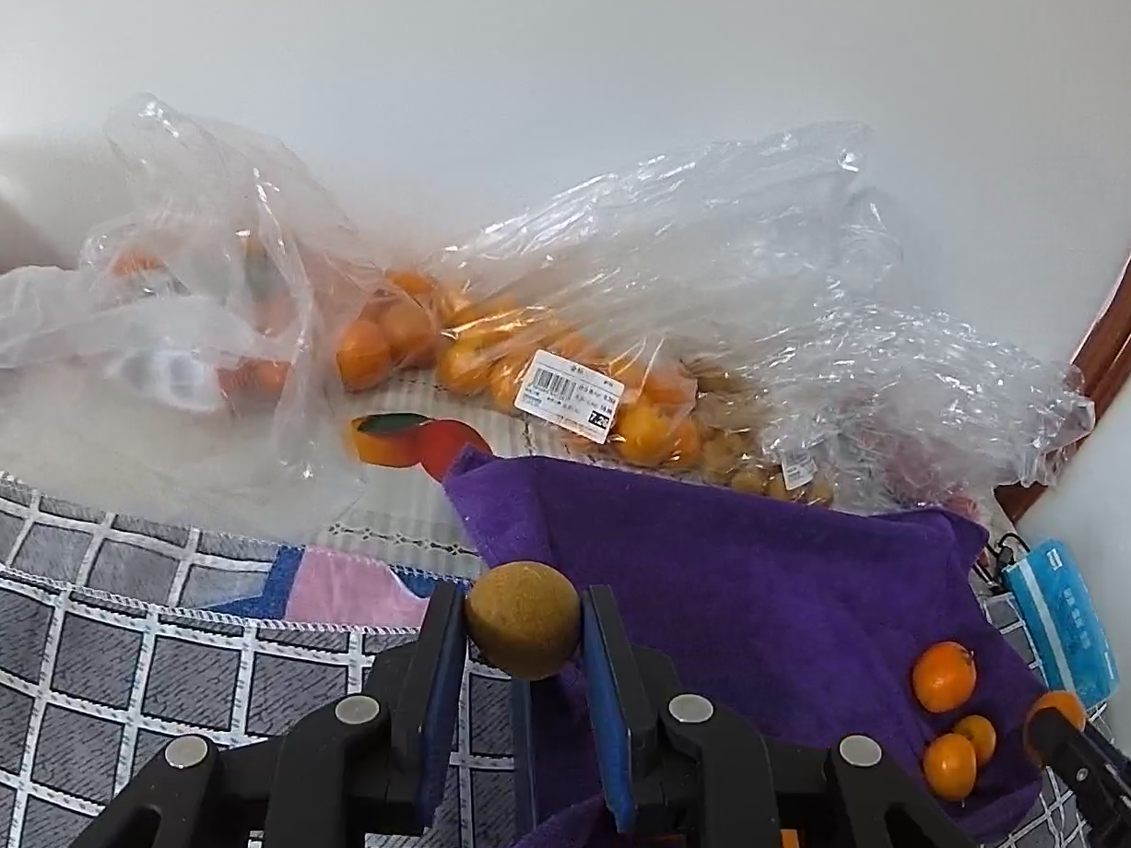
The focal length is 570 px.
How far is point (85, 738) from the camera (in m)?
0.140
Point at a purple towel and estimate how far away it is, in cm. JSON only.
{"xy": [715, 574], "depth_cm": 28.0}
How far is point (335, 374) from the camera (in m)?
0.301
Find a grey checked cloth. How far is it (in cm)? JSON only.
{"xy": [70, 666], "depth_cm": 15.4}
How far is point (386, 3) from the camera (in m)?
0.246
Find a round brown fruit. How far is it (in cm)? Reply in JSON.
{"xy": [524, 618], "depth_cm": 10.7}
